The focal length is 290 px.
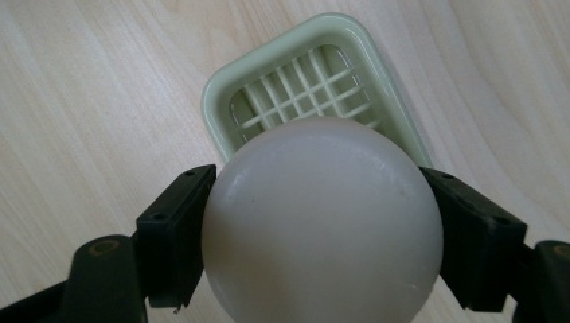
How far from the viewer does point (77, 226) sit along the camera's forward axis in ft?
0.60

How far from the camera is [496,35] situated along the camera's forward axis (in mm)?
153

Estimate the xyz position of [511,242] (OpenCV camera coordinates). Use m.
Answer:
(0.051, 0.018, 0.065)

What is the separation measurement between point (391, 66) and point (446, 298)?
14.1 cm

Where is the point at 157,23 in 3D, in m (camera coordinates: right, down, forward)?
(-0.072, -0.078, 0.165)

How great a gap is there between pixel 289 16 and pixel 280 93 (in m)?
0.05

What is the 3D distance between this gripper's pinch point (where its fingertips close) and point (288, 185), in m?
0.04

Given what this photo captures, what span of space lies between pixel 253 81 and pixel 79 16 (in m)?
0.11

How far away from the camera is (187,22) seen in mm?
163

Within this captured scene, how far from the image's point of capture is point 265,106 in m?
0.15

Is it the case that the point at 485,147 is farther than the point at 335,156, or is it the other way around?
the point at 485,147

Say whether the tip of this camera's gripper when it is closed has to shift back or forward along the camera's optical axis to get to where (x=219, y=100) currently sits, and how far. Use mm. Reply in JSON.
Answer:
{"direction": "forward", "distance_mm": 24}

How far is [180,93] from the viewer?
0.553 feet

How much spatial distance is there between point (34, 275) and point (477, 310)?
242 mm

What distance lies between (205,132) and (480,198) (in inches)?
5.46

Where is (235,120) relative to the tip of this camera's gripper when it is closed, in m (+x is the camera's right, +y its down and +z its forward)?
(-0.033, -0.027, 0.034)

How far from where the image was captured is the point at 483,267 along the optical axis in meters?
0.07

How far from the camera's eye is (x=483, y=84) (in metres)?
0.16

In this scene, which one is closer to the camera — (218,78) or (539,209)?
(218,78)

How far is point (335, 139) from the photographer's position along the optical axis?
2.81 inches

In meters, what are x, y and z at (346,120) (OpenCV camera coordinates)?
(0.016, -0.011, 0.076)

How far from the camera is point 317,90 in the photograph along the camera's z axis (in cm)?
14.7

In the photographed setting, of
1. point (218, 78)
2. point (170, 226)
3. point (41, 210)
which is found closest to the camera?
point (170, 226)

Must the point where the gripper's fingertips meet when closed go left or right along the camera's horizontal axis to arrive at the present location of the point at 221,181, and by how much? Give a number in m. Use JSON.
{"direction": "left", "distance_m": 0.025}

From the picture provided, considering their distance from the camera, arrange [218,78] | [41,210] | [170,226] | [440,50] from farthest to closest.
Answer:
[41,210] > [440,50] > [218,78] > [170,226]

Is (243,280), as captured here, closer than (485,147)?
Yes
